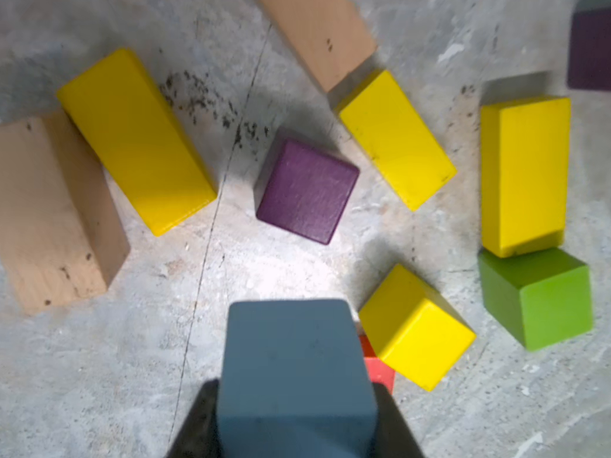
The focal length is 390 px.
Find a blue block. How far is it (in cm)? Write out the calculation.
Pixel: (297, 405)
Opposite edges: (216, 409), (375, 404)
Apparent span = sqrt((375 - 216)^2 + (409 - 404)^2) = 159 px
True span ≈ 3.2 cm
Distance from the camera = focal length * true span / apparent span = 390 * 3.2 / 159 = 7.8 cm
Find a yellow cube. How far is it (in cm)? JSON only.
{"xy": [418, 334], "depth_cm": 15.6}
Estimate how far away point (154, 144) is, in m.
0.143
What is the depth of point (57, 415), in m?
0.180
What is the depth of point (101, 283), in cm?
13.6
